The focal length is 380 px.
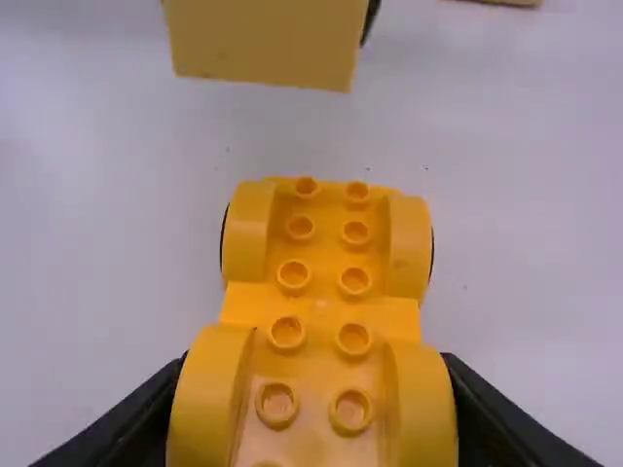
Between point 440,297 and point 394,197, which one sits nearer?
point 394,197

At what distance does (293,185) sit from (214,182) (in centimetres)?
5.8

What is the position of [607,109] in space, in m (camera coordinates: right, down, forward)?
(0.188, -0.082, 0.240)

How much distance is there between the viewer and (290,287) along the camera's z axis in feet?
0.31

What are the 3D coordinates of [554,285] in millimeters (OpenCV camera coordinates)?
(91, 18, 143)

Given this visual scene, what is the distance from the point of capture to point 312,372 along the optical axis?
0.280 ft

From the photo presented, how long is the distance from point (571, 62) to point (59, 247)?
1.137 ft

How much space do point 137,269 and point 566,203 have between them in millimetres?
184

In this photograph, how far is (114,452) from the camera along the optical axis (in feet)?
0.19

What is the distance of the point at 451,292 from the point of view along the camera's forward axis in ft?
0.45

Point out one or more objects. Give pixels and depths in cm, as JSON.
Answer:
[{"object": "brick", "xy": [262, 45], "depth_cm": 6.3}]

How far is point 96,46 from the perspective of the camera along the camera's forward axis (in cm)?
22.1

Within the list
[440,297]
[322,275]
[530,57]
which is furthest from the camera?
[530,57]

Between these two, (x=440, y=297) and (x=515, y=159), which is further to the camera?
(x=515, y=159)

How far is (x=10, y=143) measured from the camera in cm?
16.1

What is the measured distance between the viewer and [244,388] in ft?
0.27

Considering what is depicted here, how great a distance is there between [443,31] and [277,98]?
0.17 meters

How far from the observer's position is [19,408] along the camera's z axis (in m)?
0.10
